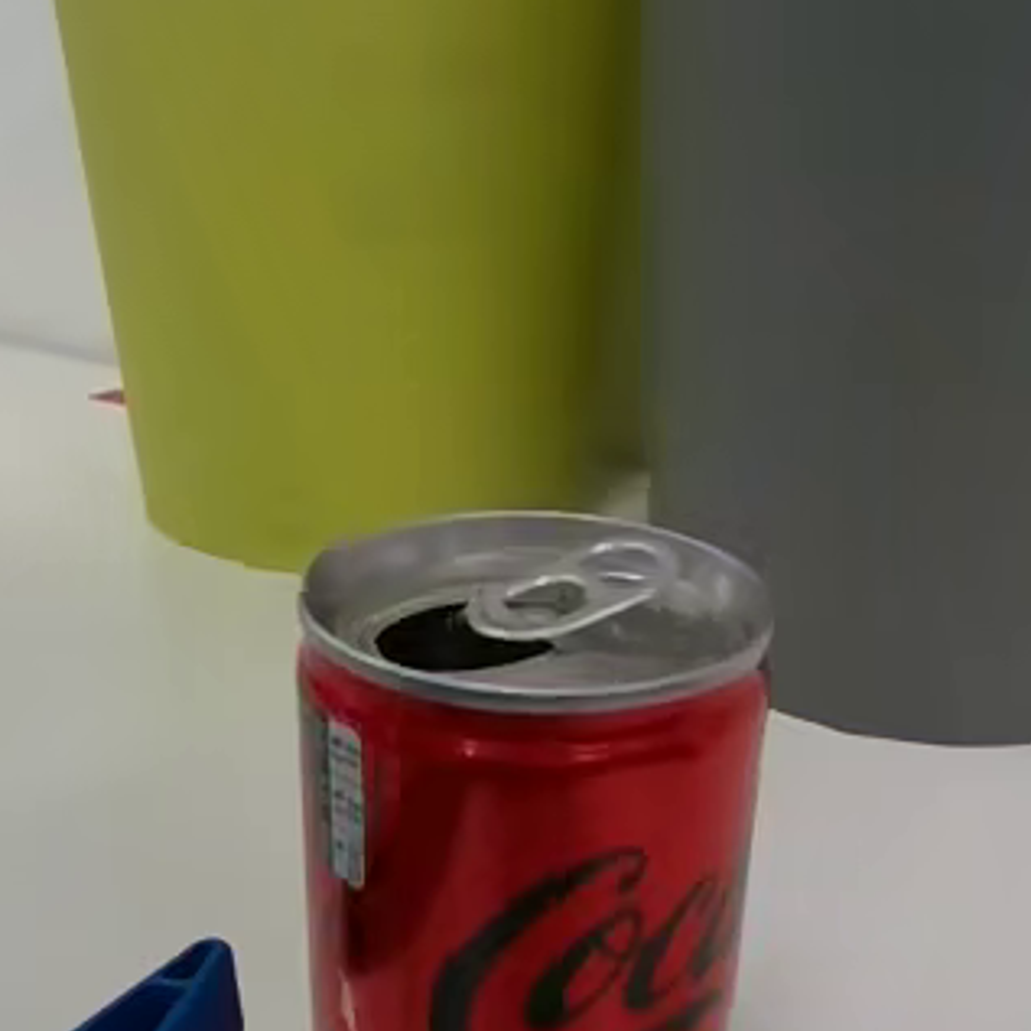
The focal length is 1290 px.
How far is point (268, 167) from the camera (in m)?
0.359
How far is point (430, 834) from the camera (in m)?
0.124
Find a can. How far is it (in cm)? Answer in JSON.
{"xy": [525, 957], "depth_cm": 12.9}
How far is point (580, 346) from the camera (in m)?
0.443
